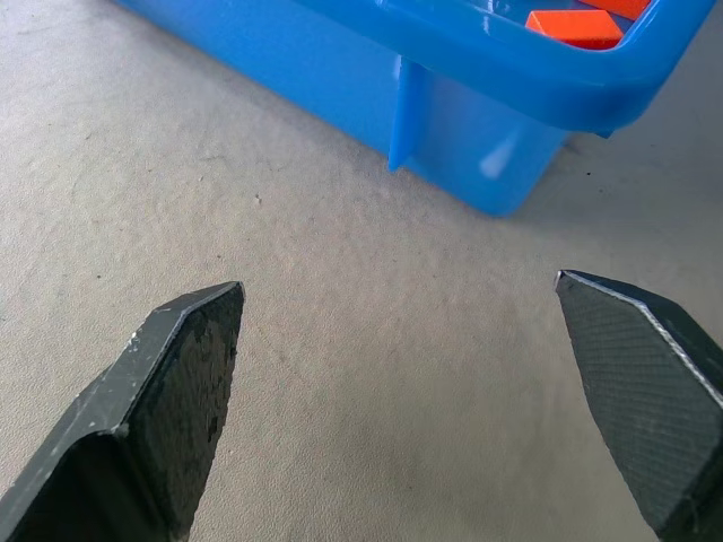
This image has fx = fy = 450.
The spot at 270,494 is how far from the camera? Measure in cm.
~10.0 cm

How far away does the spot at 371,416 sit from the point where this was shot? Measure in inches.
~4.3 in

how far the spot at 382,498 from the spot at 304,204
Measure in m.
~0.089 m

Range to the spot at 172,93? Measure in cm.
~17.1 cm

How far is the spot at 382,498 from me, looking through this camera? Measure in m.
~0.101 m

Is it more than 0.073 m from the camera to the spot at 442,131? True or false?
True

